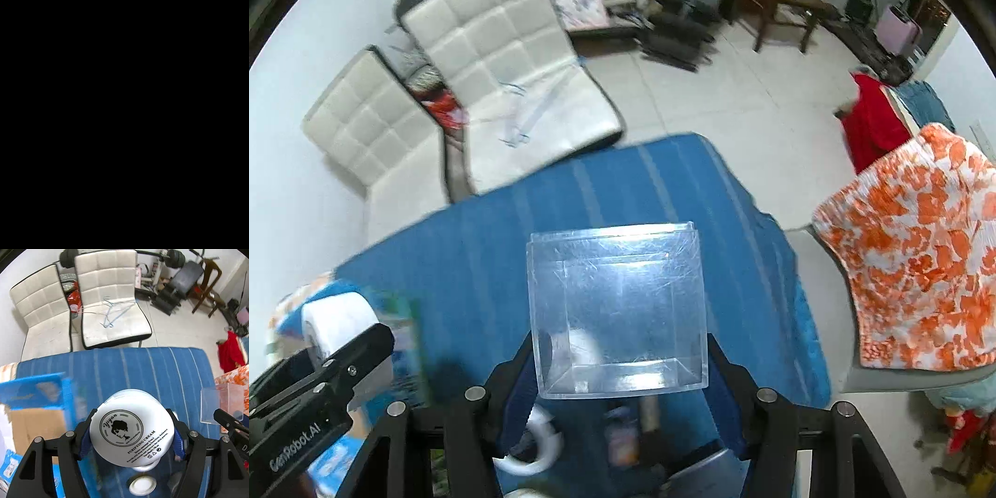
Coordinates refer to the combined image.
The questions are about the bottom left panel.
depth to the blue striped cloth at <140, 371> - 279 millimeters
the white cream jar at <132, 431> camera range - 79 millimeters
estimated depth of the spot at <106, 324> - 681 millimeters
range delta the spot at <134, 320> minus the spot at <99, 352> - 416 millimeters
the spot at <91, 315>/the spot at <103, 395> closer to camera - the spot at <103, 395>
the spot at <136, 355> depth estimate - 290 millimeters
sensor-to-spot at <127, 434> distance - 79 millimeters
